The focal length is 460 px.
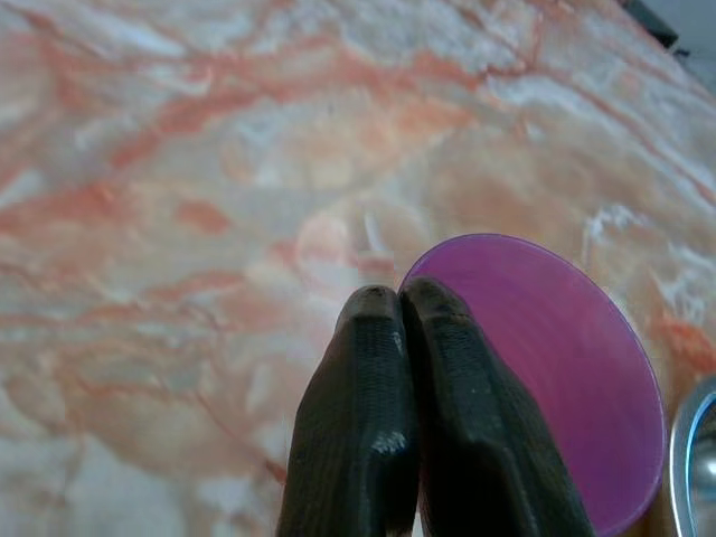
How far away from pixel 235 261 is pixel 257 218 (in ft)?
0.097

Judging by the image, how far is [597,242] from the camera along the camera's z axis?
0.314m

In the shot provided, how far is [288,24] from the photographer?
35.3cm

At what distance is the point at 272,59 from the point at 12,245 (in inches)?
8.19

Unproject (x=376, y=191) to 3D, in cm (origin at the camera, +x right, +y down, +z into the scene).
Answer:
(0.8, -4.5, 27.1)

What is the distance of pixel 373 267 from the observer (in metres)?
0.237

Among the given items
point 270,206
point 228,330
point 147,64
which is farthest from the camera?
point 147,64

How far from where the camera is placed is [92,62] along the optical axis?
0.865ft

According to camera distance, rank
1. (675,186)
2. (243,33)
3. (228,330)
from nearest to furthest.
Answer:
(228,330) → (243,33) → (675,186)

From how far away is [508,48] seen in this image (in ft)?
1.500

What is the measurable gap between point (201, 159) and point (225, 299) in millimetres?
89

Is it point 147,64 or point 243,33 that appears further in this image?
point 243,33

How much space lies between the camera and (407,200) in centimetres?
27.5

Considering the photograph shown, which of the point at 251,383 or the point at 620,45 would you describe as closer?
the point at 251,383

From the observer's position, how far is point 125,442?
0.157 meters

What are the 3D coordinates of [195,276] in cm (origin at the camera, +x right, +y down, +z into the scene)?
(-7.6, 0.5, 20.2)

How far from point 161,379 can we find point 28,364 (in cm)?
4.6

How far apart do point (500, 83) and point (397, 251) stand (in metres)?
0.246

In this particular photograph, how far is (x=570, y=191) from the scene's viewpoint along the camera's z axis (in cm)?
33.9

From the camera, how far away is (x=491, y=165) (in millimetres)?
326

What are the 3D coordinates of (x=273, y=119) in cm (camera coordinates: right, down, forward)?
(-5.6, -9.2, 28.1)

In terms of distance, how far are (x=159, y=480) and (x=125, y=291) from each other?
7.8 centimetres

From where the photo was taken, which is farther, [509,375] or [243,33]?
[243,33]
